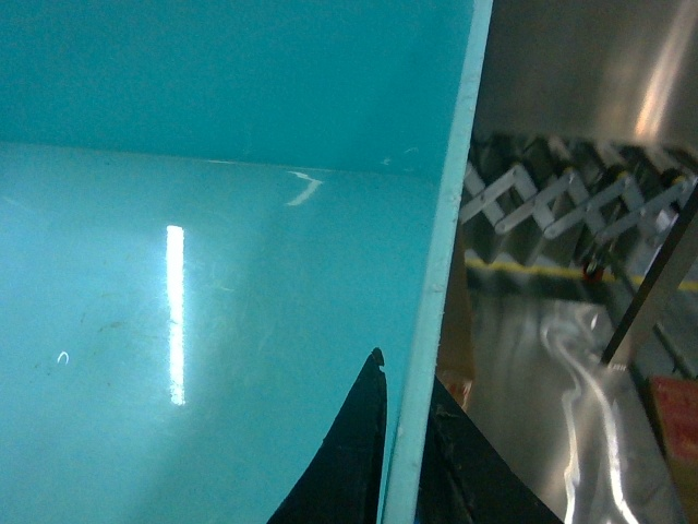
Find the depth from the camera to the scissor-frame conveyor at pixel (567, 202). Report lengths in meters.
Somewhere near 1.058 m.

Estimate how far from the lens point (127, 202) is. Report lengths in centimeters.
About 20.0 cm from the camera.

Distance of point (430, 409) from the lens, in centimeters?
I'd estimate 7.8 cm.

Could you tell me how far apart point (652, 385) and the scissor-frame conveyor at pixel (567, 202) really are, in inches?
Just about 18.4 in.

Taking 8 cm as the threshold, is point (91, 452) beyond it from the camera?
yes

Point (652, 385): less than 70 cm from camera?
no

